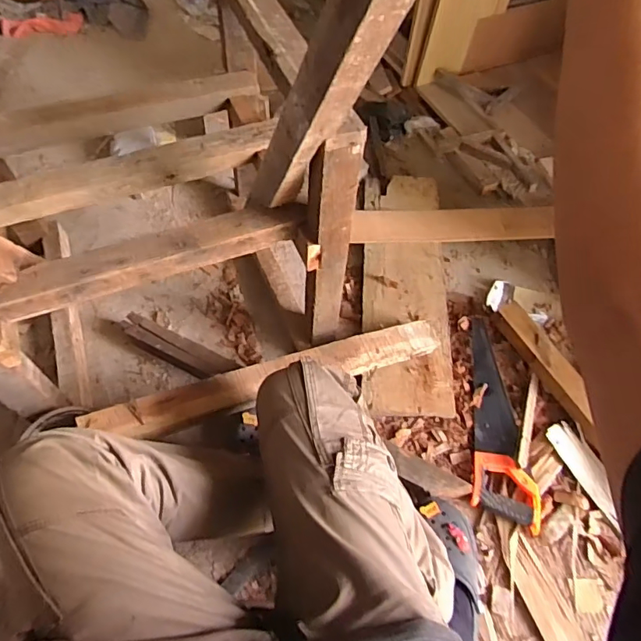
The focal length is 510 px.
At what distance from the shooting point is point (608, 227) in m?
0.298

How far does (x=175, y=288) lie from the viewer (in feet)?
3.825

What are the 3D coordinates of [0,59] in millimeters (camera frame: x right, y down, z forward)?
(-965, -786, 1523)

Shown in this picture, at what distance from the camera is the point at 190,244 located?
0.764 meters

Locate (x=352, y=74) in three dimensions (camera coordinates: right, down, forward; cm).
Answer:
(3.1, -23.9, 49.0)

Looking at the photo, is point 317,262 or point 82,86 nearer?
point 317,262

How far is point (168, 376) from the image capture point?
103.8cm

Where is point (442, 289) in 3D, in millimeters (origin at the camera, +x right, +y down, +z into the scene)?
(278, -70, 1150)

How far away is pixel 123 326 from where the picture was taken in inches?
40.99

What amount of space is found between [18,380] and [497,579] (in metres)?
0.846

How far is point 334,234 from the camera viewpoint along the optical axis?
30.12 inches

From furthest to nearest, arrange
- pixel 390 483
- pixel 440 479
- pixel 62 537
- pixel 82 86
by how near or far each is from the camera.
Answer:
1. pixel 82 86
2. pixel 440 479
3. pixel 390 483
4. pixel 62 537

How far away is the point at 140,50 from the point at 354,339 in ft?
4.333

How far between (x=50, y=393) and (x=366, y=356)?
1.834ft

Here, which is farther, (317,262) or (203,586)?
(317,262)

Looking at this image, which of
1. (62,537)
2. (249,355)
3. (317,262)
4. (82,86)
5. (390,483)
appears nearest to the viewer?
(62,537)

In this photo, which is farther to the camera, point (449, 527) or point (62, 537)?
point (449, 527)

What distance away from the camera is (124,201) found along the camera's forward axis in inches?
52.50

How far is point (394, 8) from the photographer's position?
419 mm

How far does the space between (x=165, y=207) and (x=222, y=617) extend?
3.323 feet

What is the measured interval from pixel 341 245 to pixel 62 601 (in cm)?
57.4

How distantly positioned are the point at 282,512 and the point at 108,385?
56.3cm

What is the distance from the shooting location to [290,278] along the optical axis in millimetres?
1182
